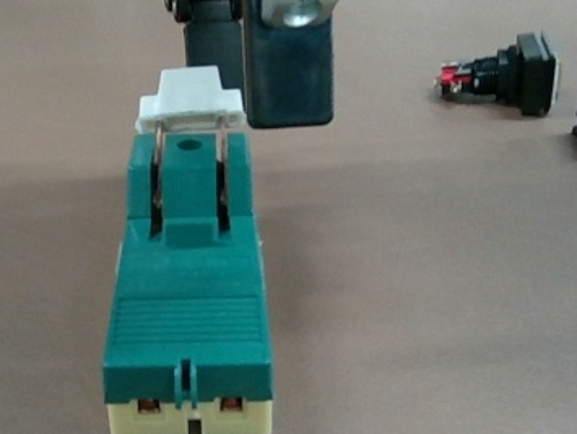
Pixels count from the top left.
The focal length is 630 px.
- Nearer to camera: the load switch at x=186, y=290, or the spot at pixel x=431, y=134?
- The load switch at x=186, y=290
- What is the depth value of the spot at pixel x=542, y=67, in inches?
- ~15 inches
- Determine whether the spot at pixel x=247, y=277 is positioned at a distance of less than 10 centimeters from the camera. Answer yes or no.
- No
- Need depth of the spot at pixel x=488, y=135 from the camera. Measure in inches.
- ~14 inches
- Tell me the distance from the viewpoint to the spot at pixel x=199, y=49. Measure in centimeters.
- ~26 centimeters
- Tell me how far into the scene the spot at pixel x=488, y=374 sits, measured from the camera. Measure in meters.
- ~0.20 meters
